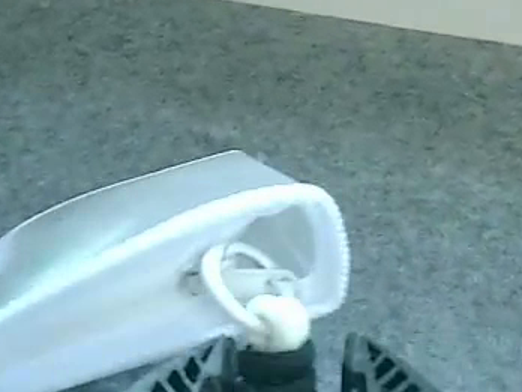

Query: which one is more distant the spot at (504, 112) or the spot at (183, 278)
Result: The spot at (504, 112)
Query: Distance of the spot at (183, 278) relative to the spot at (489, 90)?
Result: About 308mm
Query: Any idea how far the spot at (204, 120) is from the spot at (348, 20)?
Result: About 132mm
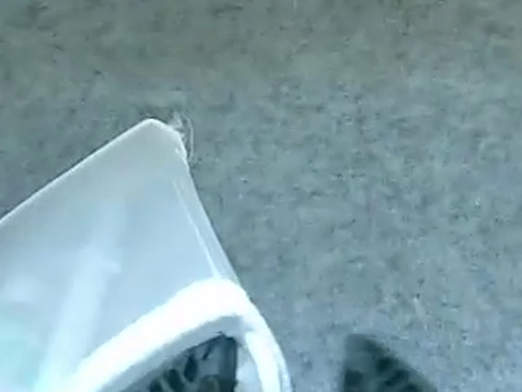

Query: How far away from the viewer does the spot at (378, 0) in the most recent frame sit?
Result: About 340mm
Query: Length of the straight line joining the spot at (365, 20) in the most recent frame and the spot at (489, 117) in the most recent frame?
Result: About 82mm
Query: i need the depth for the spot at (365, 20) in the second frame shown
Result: About 336mm
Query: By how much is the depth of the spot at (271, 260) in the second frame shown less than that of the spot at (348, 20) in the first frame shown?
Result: 167mm
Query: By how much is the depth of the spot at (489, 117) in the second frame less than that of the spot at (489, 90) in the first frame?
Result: 105mm
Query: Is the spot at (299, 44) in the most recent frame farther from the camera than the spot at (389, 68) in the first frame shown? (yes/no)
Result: No
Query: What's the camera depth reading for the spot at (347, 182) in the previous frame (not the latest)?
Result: About 354mm
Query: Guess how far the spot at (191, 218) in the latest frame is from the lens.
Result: About 299mm
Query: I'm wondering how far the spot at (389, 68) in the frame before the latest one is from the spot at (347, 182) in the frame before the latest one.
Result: About 99mm
